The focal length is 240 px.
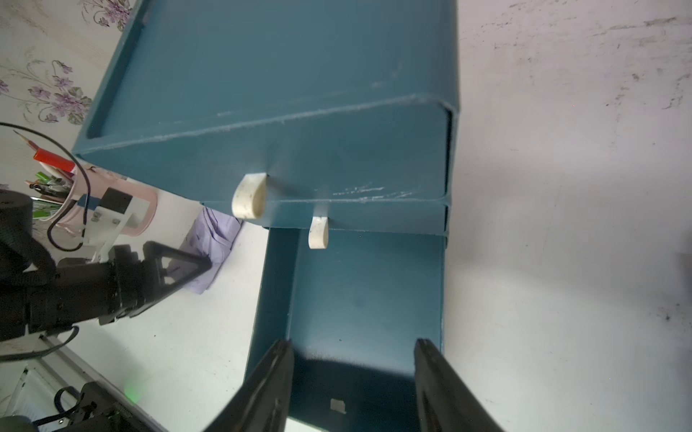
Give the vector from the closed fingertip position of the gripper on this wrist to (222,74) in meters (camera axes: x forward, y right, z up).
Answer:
(0.011, -0.055, 0.108)

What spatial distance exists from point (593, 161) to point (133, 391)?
63.1 centimetres

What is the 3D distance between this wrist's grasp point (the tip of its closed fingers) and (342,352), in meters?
0.191

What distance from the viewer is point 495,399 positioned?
0.209 meters

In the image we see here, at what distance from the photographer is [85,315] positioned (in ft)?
0.824

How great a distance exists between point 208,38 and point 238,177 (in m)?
0.063

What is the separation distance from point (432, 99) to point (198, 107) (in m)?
0.097

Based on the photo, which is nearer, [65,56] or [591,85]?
[591,85]

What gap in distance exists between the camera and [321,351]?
0.271 m

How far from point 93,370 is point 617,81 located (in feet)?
2.582

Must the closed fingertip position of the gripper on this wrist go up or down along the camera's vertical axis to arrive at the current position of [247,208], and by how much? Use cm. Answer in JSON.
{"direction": "up", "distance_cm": 5.3}

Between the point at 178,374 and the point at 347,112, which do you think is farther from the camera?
the point at 178,374

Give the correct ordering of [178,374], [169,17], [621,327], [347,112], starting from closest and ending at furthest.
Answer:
1. [347,112]
2. [169,17]
3. [621,327]
4. [178,374]

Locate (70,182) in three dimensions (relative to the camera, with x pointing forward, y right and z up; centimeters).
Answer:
(36.0, -41.3, 4.5)

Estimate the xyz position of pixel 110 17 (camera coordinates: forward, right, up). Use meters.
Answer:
(0.521, -0.509, 0.395)

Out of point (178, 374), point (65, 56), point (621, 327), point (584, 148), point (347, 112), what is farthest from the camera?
point (65, 56)

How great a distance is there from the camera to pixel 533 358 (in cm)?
20.8

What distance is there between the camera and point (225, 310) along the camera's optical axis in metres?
0.333

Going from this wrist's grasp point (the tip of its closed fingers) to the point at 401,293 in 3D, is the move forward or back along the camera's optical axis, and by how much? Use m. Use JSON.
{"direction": "forward", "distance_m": 0.162}

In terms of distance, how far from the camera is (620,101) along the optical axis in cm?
23.7

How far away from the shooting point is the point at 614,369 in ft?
0.622

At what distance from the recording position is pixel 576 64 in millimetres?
260

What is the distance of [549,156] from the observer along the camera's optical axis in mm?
245

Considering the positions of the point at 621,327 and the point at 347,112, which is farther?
the point at 621,327

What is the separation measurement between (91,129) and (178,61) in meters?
0.056

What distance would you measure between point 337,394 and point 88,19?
0.787 metres

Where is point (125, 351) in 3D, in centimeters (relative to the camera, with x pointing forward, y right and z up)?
(38.1, -35.0, -20.1)
